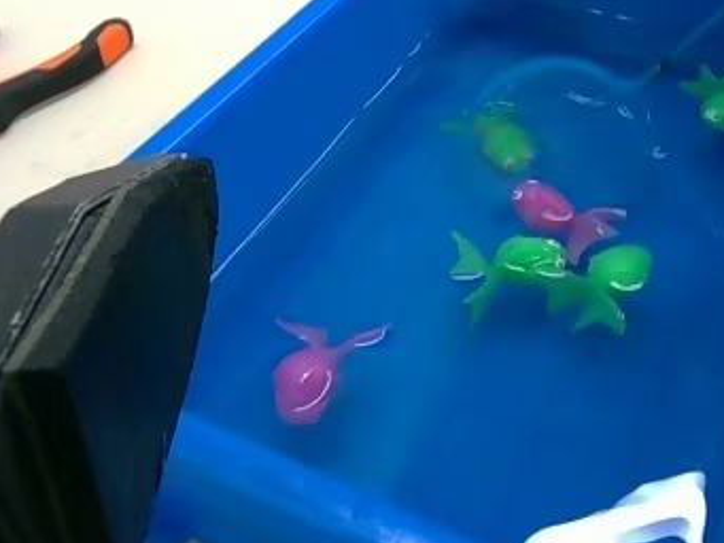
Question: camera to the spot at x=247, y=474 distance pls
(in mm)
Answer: approx. 171 mm

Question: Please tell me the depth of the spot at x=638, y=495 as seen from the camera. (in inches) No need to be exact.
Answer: approx. 9 in

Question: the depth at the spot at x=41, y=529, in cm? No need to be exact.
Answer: approx. 7 cm

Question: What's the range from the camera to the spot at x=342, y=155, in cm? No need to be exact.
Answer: approx. 32 cm

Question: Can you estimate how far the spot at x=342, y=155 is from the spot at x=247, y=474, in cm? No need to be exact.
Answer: approx. 17 cm

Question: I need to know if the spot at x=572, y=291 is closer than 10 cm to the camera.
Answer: no

